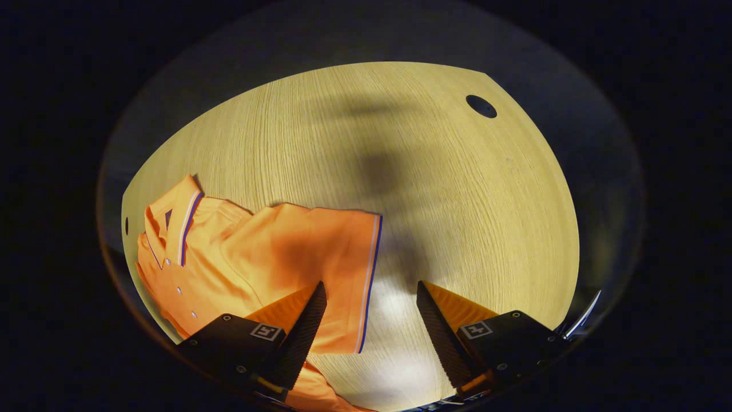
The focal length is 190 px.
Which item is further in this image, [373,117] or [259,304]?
[373,117]

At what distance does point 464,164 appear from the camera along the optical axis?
0.560ft

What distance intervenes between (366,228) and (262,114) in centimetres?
20.9

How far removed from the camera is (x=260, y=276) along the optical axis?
0.137 m

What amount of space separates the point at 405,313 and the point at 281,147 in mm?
223

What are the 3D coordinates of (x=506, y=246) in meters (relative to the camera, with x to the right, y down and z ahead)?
(0.151, 0.043, 0.153)

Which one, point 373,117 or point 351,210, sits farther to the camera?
point 373,117

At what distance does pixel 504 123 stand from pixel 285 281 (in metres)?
0.362

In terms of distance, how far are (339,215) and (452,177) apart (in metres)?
0.117

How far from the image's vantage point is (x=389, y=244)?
0.153 meters

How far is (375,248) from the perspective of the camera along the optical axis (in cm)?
15.1

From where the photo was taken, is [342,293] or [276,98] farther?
[276,98]

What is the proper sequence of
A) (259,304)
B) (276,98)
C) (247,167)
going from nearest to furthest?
(259,304) → (247,167) → (276,98)

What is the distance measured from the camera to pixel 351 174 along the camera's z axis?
6.45 inches

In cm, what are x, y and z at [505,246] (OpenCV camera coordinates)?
(14.9, 4.4, 15.3)

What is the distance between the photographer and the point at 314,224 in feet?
0.496

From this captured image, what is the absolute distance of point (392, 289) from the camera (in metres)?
0.144

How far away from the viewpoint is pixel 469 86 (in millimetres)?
209

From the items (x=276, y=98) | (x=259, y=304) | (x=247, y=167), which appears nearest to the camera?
(x=259, y=304)

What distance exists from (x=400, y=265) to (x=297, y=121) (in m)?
0.202

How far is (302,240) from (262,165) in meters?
0.100

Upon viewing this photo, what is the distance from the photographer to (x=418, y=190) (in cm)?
16.3

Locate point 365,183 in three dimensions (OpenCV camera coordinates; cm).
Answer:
(-0.2, -2.7, 16.3)
